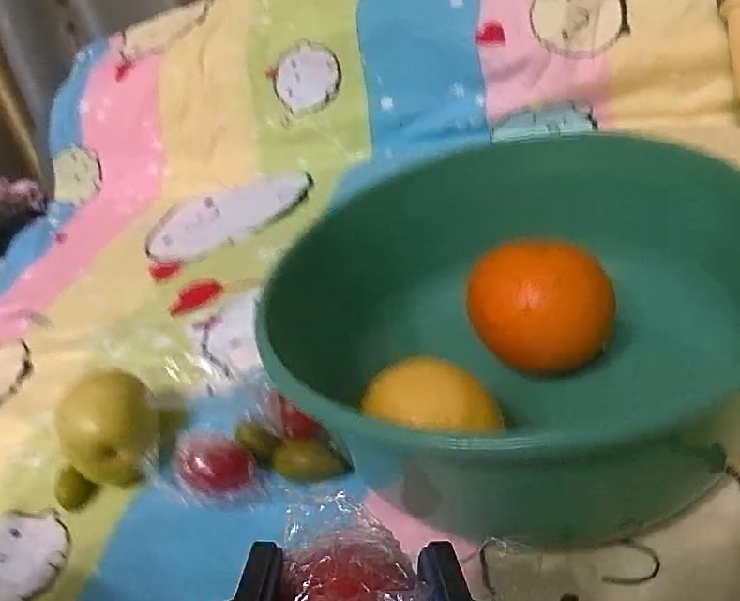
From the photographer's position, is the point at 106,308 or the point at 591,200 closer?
the point at 591,200

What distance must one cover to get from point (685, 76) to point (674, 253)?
313 millimetres

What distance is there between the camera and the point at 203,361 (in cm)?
33.4

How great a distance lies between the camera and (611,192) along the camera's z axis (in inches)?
10.43

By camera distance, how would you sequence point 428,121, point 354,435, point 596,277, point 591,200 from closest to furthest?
1. point 354,435
2. point 596,277
3. point 591,200
4. point 428,121

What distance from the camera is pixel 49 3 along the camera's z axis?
933 mm

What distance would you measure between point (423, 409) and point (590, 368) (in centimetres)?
9.9

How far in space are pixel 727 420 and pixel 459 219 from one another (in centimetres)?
18.7

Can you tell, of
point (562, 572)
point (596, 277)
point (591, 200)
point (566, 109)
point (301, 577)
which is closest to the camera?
point (301, 577)

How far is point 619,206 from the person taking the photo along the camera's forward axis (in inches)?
10.39

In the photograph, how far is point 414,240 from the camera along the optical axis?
0.960ft

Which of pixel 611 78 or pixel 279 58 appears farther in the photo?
pixel 279 58

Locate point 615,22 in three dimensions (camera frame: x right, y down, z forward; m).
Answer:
(0.220, -0.263, 0.452)

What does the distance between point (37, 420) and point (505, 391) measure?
0.978ft

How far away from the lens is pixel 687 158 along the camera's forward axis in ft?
0.746

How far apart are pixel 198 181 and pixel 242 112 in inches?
3.66

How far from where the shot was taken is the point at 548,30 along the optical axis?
466 mm

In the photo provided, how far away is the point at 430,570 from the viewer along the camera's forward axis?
0.102 meters

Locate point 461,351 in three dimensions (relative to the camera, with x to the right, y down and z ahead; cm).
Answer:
(4.4, 2.4, 27.4)

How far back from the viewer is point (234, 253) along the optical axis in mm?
446

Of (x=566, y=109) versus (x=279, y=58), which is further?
(x=279, y=58)

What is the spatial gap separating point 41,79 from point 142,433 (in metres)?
1.045

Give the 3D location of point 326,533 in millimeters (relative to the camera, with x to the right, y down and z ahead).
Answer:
(-9, 47, 111)
